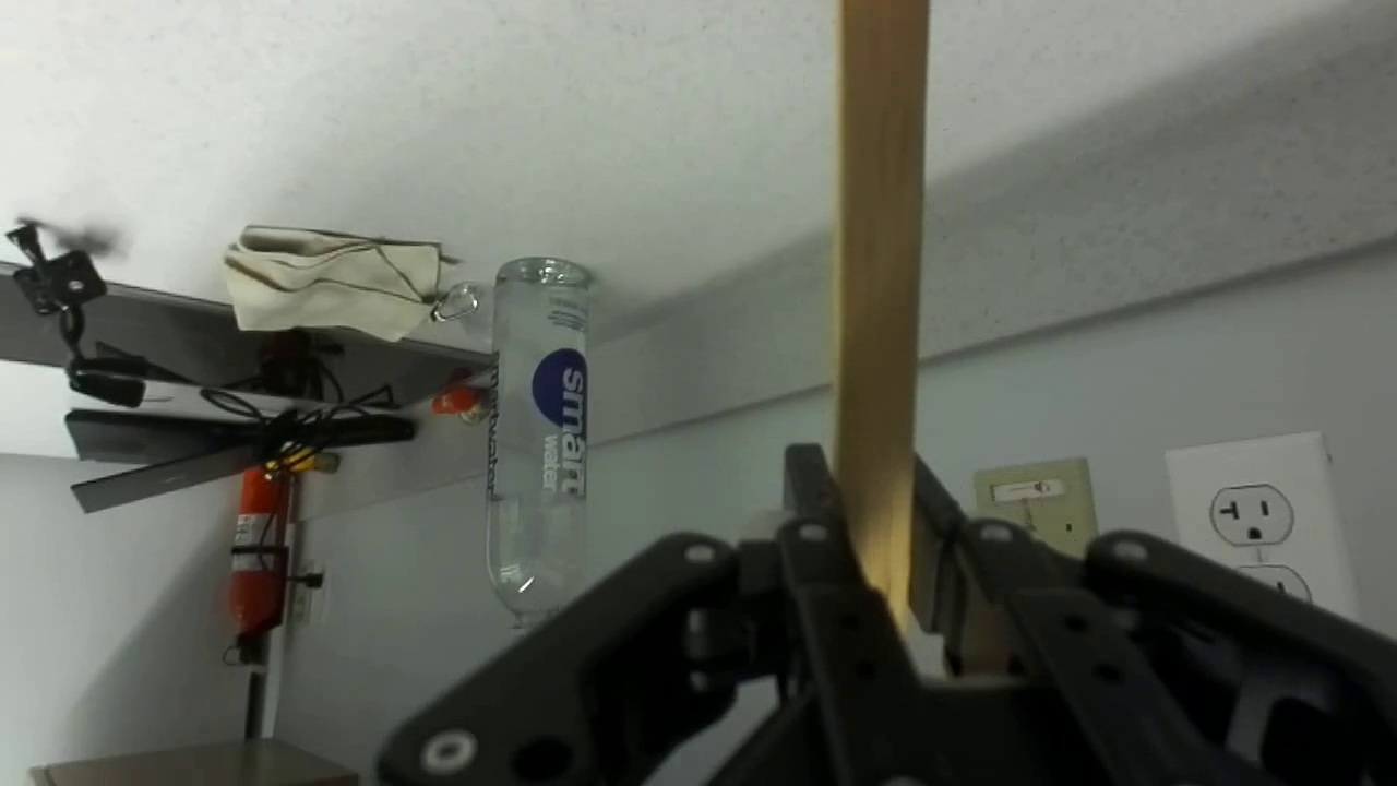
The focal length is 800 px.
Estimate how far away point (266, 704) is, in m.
1.46
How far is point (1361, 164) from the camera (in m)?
0.37
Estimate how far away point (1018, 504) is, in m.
0.47
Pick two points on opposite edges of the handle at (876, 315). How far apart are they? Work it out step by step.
Actual size ≈ 1.5 cm
Opposite edges: (834, 315), (918, 316)
Apparent size = √((918 − 834)² + (316 − 315)²) = 84 px
